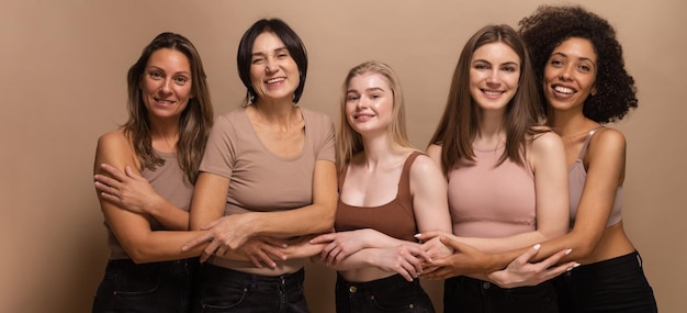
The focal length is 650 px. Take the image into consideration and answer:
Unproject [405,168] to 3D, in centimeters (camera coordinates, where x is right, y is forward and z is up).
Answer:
(23, 241, -4)

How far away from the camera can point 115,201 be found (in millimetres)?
2312

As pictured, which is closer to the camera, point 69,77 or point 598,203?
point 598,203

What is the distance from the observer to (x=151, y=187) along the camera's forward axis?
2.42 metres

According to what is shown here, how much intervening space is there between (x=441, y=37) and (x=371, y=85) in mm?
940

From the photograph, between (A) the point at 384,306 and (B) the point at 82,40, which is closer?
(A) the point at 384,306

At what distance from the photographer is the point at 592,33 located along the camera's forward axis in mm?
2621

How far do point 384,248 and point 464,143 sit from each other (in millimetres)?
505

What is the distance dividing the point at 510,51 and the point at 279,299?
49.7 inches

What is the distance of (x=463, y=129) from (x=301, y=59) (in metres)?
0.68

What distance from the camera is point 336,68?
333 centimetres

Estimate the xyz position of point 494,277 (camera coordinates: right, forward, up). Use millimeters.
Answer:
(533, 2293, -426)

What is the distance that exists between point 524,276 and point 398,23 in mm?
1541

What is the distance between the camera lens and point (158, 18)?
3.33 metres

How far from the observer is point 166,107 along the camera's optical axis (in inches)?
97.0

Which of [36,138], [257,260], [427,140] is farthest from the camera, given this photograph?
[427,140]

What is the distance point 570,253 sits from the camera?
2.30 metres

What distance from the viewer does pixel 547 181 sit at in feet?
7.55

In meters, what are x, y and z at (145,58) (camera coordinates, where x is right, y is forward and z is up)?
(-0.77, 2.51, 0.38)

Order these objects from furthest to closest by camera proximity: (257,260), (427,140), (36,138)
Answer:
(427,140) → (36,138) → (257,260)

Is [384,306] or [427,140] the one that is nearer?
[384,306]

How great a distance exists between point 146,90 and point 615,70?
73.4 inches

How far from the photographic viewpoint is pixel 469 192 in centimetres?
238
